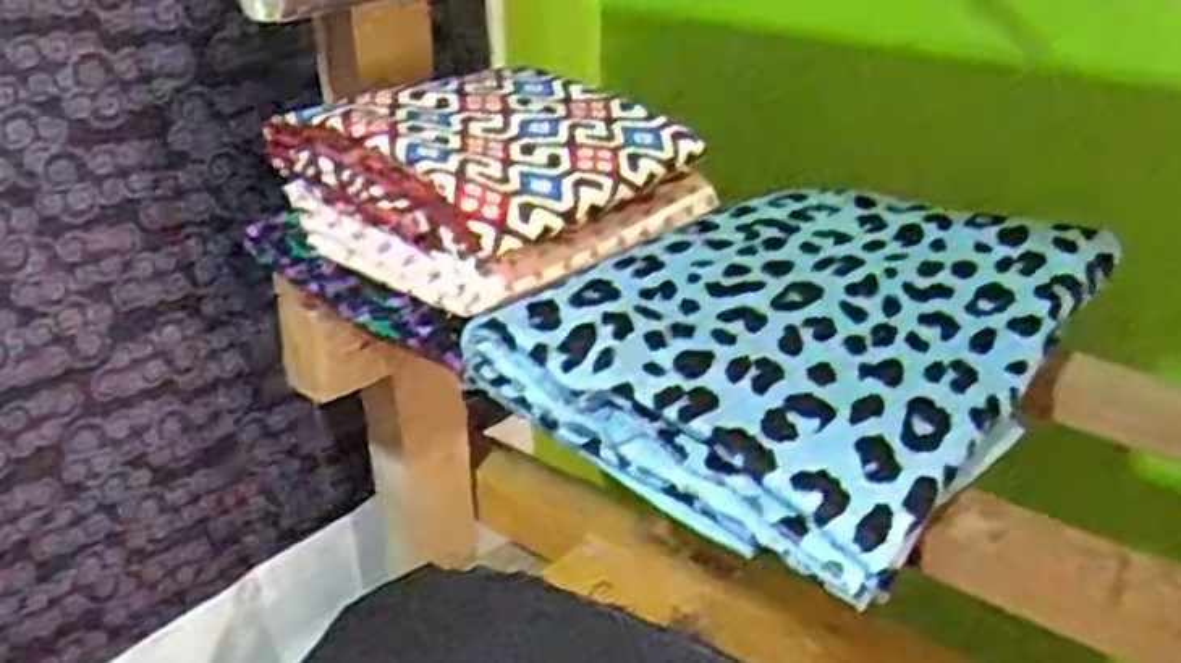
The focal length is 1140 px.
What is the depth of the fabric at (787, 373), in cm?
53.8
